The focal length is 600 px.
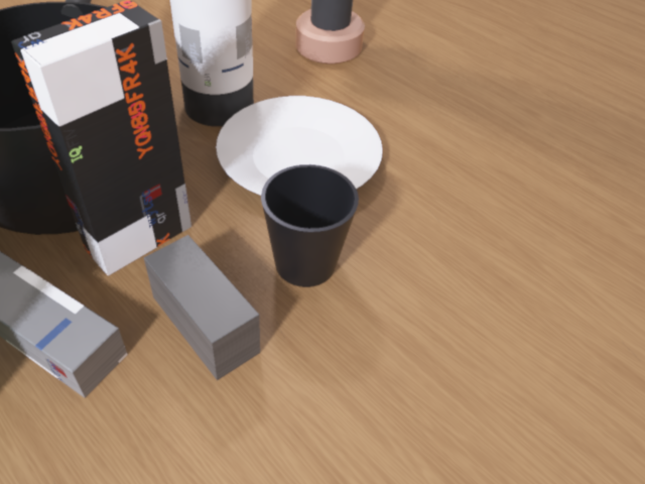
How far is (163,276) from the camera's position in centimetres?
42.1

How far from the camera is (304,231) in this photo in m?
0.422

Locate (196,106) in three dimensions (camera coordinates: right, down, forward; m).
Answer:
(-0.131, -0.140, 0.609)

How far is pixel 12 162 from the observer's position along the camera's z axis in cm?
44.3

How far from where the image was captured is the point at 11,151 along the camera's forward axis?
1.427 feet

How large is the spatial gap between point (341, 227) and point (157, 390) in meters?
0.176

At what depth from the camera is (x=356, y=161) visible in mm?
581

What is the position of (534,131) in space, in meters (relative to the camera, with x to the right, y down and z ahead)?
(0.223, -0.116, 0.647)

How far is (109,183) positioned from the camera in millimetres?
425

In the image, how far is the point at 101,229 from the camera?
1.461 feet

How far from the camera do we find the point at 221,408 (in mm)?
411

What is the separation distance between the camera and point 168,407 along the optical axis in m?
0.408

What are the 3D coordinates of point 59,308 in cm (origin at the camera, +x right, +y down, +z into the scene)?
(-18.7, 4.7, 41.3)
